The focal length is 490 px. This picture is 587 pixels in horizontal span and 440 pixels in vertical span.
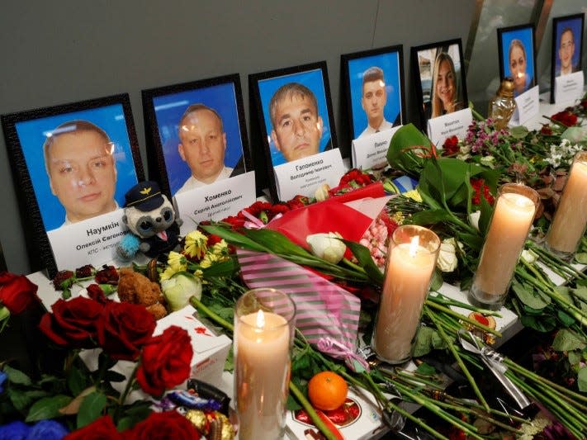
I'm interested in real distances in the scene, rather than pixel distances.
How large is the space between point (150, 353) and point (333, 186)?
0.93 m

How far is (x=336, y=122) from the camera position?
5.01 ft

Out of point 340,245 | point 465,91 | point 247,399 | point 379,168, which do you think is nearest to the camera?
point 247,399

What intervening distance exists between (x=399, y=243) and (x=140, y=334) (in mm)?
471

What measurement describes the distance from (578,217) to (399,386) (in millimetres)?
659

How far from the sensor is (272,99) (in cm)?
128

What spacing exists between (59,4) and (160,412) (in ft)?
2.42

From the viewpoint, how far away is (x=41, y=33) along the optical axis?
2.91 feet

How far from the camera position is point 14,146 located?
0.91 m

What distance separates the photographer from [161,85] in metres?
1.09

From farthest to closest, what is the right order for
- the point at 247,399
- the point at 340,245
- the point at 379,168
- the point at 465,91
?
1. the point at 465,91
2. the point at 379,168
3. the point at 340,245
4. the point at 247,399

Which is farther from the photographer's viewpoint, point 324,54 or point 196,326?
point 324,54

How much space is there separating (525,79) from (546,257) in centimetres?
114

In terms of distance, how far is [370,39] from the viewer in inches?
58.6

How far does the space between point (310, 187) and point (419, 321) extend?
0.56m

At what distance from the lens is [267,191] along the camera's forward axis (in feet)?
4.48

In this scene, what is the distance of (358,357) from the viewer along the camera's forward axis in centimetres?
87

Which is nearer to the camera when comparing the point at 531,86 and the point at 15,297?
the point at 15,297

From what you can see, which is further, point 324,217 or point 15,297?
point 324,217

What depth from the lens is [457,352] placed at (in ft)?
3.02

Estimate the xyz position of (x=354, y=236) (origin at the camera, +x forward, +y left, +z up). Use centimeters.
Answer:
(98, -12, -3)

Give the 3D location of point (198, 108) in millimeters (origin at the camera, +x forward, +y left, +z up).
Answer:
(1144, 220, 258)

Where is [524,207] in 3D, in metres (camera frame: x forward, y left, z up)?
(0.97, -0.45, 0.02)
